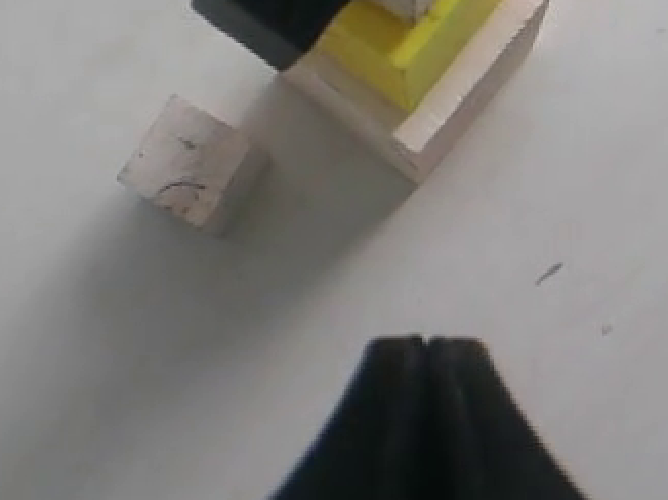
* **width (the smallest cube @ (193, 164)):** 48 mm.
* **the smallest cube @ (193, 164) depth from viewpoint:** 387 mm.
